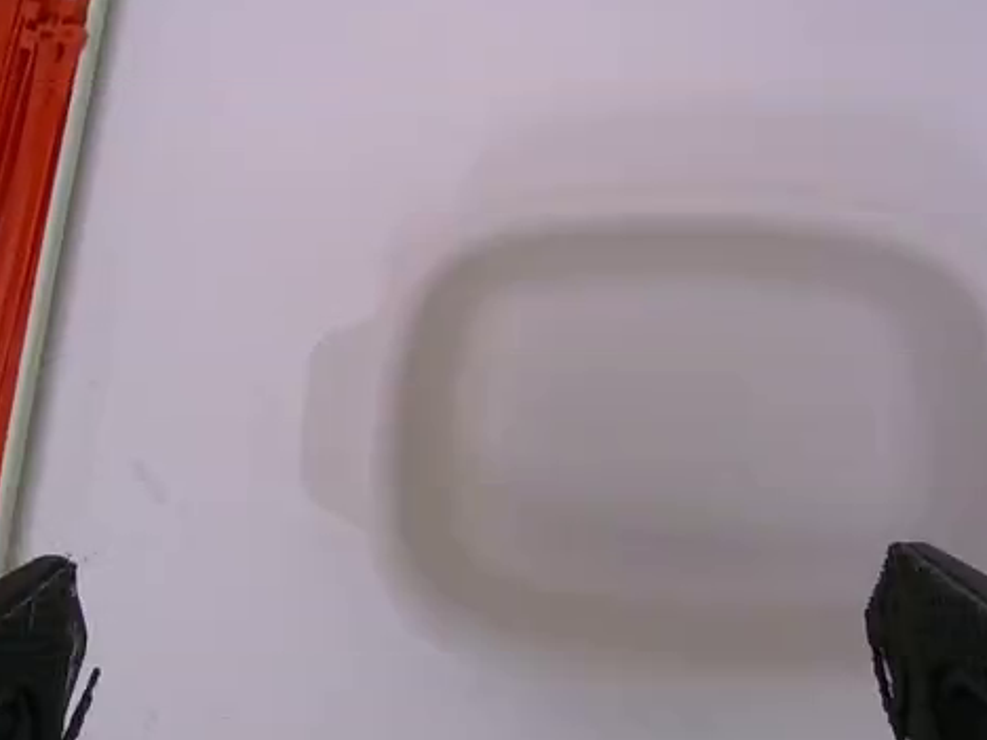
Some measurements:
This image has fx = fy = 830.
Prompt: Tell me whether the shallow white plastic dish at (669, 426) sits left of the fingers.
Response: nope

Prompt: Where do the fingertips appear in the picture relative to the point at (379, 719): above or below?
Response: above

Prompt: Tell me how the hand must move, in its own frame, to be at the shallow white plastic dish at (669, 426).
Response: 65 mm to the right, 92 mm down, 166 mm forward

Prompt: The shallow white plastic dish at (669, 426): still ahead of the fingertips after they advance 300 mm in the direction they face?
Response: nope

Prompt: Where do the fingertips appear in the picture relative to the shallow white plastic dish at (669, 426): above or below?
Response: below

